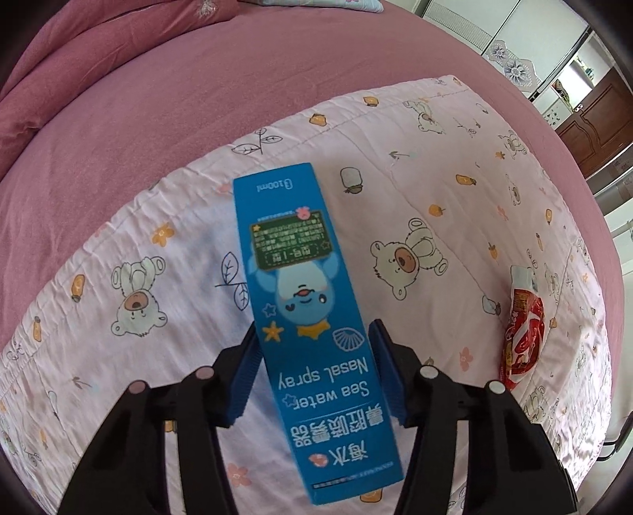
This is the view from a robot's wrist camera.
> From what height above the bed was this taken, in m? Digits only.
0.142
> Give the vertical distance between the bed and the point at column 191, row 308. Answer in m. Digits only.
0.000
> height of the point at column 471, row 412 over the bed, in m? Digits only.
0.077
